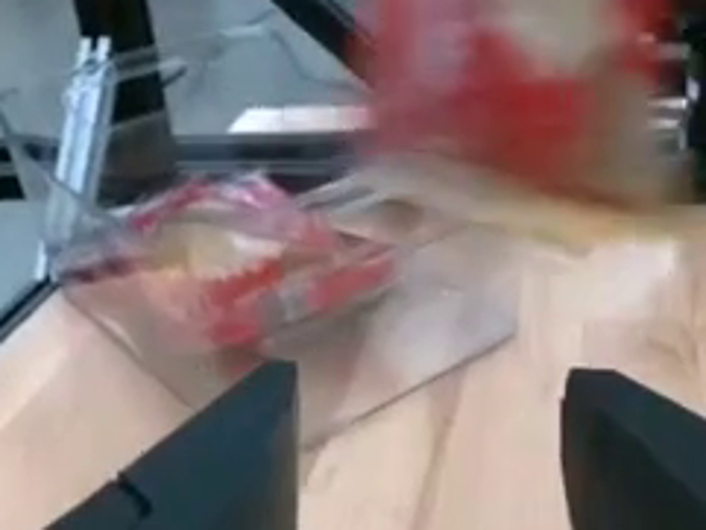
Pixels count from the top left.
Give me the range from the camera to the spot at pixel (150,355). 16.9 in
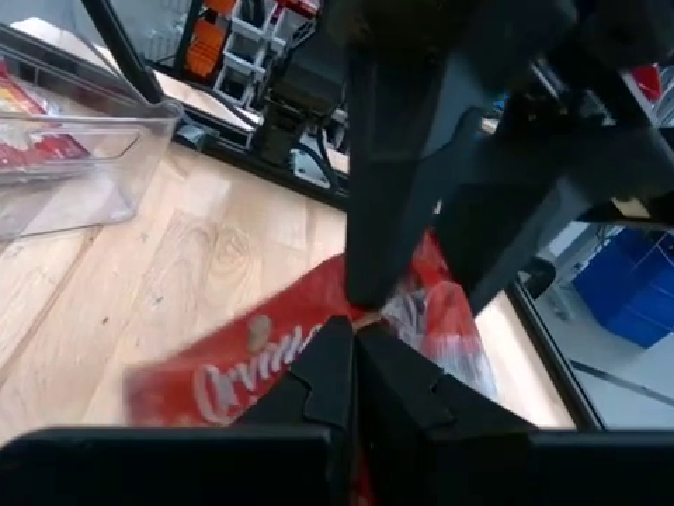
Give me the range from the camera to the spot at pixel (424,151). 4.0 in
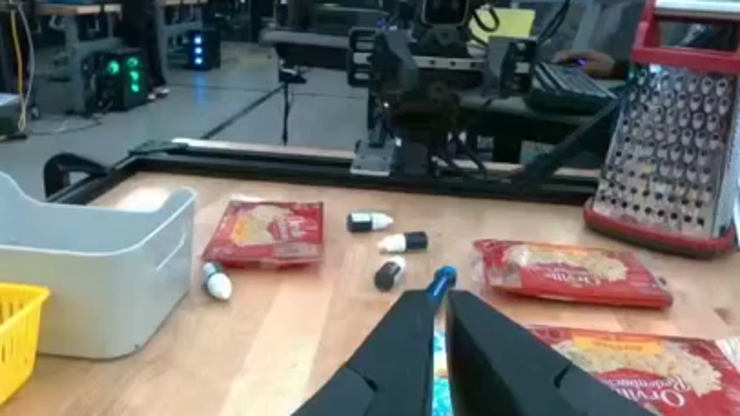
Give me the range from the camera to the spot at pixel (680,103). 23.2 in
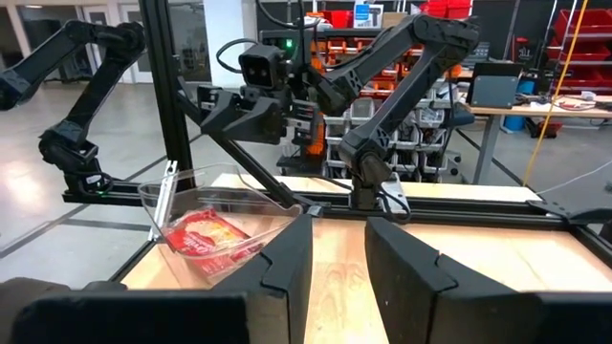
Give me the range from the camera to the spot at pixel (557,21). 153.9 in
